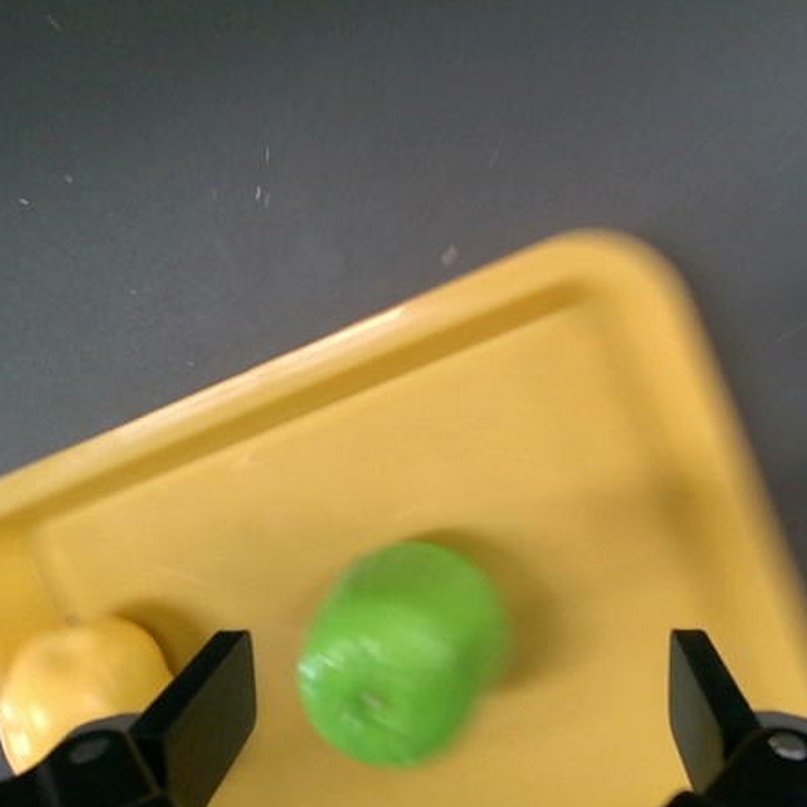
[request] Dragging a cursor across the photo from the right edge to the left edge, which would it pass first, the potato or the apple?
a. the potato
b. the apple
[reply] b.
[request] Which side of the apple, left or right from the camera's view, is farther from the potato for a hand to reach in?
a. right
b. left
[reply] a.
